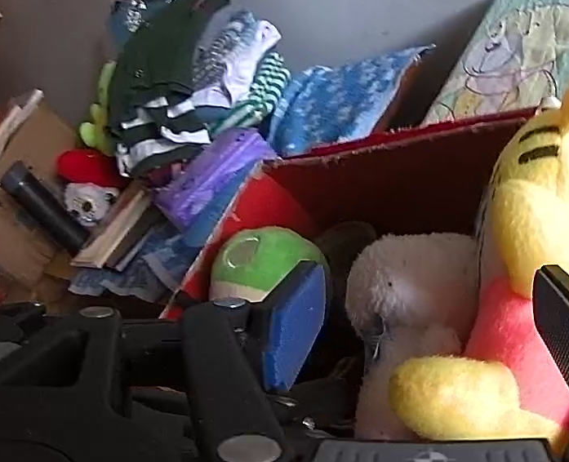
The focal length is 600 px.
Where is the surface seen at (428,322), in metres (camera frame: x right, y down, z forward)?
(0.063, 0.042, 0.268)

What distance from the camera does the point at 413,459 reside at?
60mm

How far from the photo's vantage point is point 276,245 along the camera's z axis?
36.9cm

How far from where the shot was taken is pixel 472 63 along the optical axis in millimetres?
619

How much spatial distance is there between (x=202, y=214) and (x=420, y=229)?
0.372m

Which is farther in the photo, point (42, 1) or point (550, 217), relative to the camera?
point (42, 1)

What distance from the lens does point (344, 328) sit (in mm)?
390

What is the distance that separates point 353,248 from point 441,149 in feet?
0.417

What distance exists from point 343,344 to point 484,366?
198mm

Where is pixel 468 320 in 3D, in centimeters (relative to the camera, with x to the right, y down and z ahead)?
(7.9, 4.1, 26.0)

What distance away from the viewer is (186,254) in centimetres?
71.6

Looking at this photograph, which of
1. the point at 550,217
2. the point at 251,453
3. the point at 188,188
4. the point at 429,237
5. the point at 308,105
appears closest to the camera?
the point at 251,453

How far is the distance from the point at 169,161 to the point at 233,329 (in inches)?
31.00

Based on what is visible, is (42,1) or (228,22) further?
(42,1)

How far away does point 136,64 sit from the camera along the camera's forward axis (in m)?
0.853

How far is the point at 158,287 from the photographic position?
2.463 ft

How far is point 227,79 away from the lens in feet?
2.707

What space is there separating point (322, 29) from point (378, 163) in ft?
2.060

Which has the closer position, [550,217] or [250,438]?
[250,438]

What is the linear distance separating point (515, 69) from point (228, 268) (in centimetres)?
36.4

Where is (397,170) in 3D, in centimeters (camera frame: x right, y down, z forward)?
(7.0, -3.8, 37.5)

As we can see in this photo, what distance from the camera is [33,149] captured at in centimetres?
123.8

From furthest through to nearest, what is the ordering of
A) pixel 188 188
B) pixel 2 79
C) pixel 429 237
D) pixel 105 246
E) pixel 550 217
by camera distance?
1. pixel 2 79
2. pixel 105 246
3. pixel 188 188
4. pixel 429 237
5. pixel 550 217
